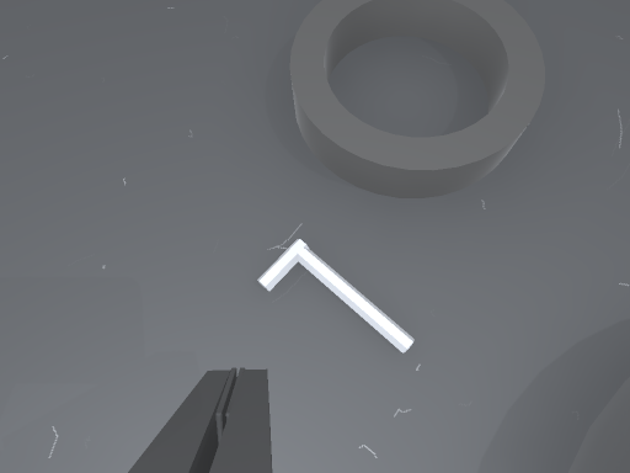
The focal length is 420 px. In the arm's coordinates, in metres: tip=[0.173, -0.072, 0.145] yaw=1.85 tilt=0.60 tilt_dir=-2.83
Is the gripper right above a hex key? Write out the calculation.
Hex key: pixel (337, 288)
Spot straight below the gripper: (270, 393)
Error right in the image ≈ 0.025 m
Error up in the image ≈ 0.037 m
Image right, in the arm's axes = (cos(yaw), sin(yaw)) = (cos(1.85), sin(1.85)) = (-0.276, 0.961)
Image up, in the arm's axes = (-sin(yaw), cos(yaw)) = (-0.961, -0.276)
Move = error right × image right + error up × image up = 0.025 × (-0.276, 0.961) + 0.037 × (-0.961, -0.276) = (-0.042, 0.014) m
New position = tip + move = (0.173, -0.072) + (-0.042, 0.014) = (0.131, -0.058) m
Distance to move = √((-0.042)² + 0.014²) = 0.044 m
Lined up (within 0.02 m)? 0.044 ≥ 0.02, so no
